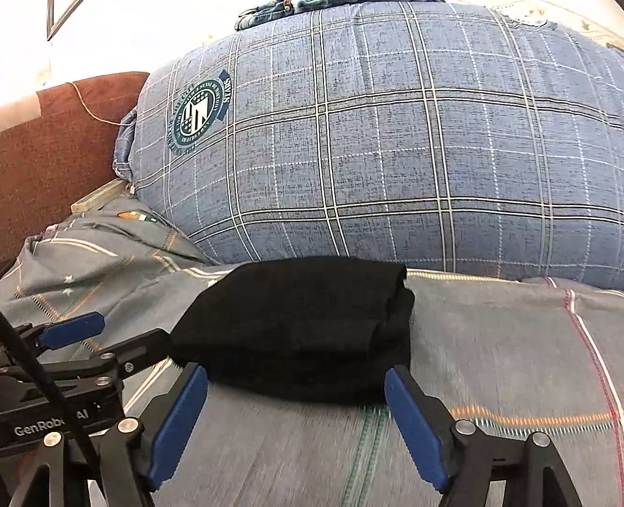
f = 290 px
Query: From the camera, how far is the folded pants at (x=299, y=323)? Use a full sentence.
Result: Along the camera's viewing axis, the folded pants at (x=299, y=323) is 19.9 cm out.
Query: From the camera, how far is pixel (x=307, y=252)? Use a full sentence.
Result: Along the camera's viewing axis, pixel (x=307, y=252) is 43.9 cm out.
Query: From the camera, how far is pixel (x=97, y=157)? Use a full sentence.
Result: Along the camera's viewing axis, pixel (x=97, y=157) is 53.9 cm out.
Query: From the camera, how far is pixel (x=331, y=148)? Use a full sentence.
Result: Along the camera's viewing axis, pixel (x=331, y=148) is 38.2 cm out.
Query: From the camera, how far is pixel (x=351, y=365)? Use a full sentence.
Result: Along the camera's viewing axis, pixel (x=351, y=365) is 18.2 cm out.
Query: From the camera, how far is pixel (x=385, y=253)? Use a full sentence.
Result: Along the camera's viewing axis, pixel (x=385, y=253) is 39.8 cm out.
